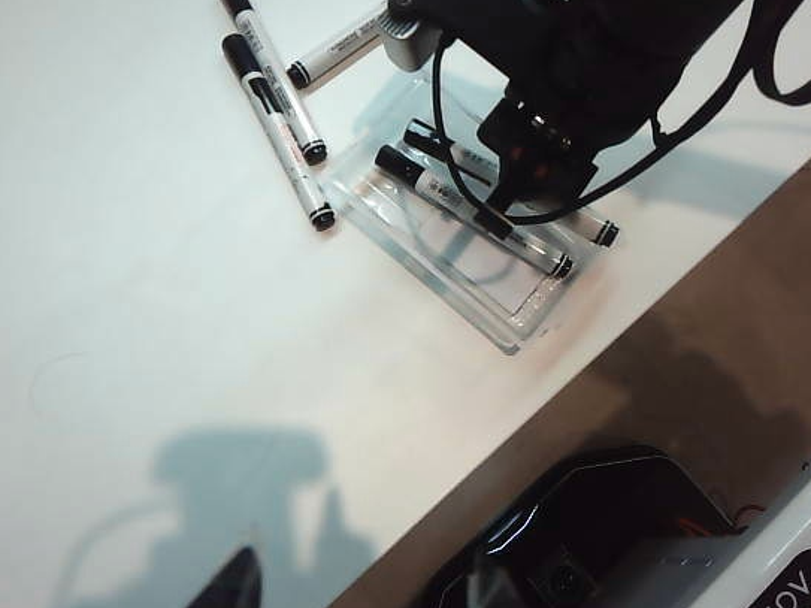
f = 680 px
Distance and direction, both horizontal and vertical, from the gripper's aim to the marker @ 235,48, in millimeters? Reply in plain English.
The alignment correction needed for the marker @ 235,48 in the gripper's frame is 123 mm to the left and 10 mm up.
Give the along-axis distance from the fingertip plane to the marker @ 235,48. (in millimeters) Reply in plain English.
To be level with the marker @ 235,48, the gripper must still advance 408 mm.
